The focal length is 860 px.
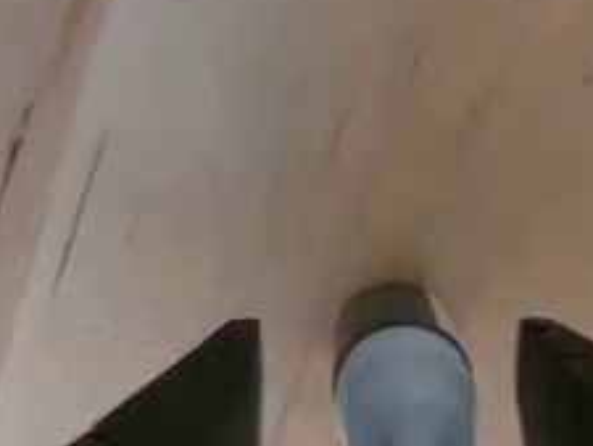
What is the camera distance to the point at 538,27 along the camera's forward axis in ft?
0.412

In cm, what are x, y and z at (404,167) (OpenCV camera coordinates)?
(1.6, -0.8, 13.0)

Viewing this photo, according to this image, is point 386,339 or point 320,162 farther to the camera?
point 320,162

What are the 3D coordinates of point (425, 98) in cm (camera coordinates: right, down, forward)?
(1.9, -1.9, 12.8)

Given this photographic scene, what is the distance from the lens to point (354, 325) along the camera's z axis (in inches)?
4.77

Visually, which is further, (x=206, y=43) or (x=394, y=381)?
(x=206, y=43)

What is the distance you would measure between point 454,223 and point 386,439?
0.146ft

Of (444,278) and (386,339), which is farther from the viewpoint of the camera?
(444,278)

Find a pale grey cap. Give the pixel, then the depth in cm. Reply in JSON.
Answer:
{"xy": [404, 397], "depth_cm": 9.8}

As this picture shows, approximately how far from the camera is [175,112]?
13.1 centimetres

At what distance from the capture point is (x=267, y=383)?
0.137 m

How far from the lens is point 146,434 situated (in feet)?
0.244

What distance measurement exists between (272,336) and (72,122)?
4.5cm

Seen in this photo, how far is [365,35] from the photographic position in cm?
12.7

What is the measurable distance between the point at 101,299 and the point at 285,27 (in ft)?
0.167

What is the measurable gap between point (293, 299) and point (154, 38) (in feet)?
0.147

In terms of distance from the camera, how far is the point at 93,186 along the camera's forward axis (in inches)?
5.24

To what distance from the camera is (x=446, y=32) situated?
12.7 cm
